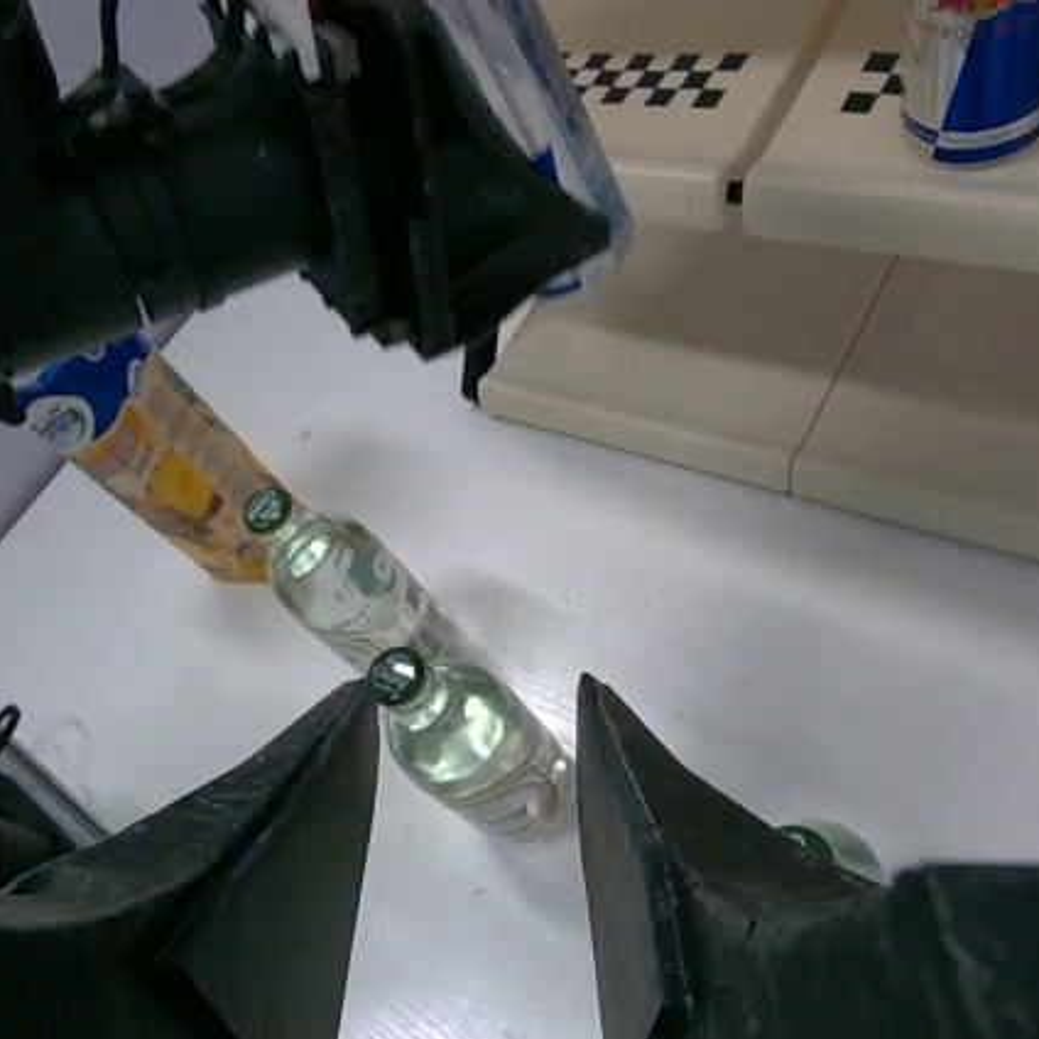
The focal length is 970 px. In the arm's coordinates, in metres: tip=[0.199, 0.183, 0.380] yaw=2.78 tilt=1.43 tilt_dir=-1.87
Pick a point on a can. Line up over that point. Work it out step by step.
Can: pixel (981, 62)
Spot straight below the gripper: (788, 1010)
Error right in the picture ≈ 0.133 m
Error up in the picture ≈ 0.253 m
Picture right, in the arm's axes = (cos(yaw), sin(yaw)) = (cos(2.78), sin(2.78)) = (-0.935, 0.354)
Picture up, in the arm's axes = (-sin(yaw), cos(yaw)) = (-0.354, -0.935)
Move = error right * picture right + error up * picture up = 0.133 * (-0.935, 0.354) + 0.253 * (-0.354, -0.935) = (-0.214, -0.189) m
New position = tip + move = (0.199, 0.183) + (-0.214, -0.189) = (-0.015, -0.006) m
Distance to move = sqrt((-0.214)^2 + (-0.189)^2) = 0.286 m
Lined up before moving (within 0.02 m)? 0.286 >= 0.02, so no
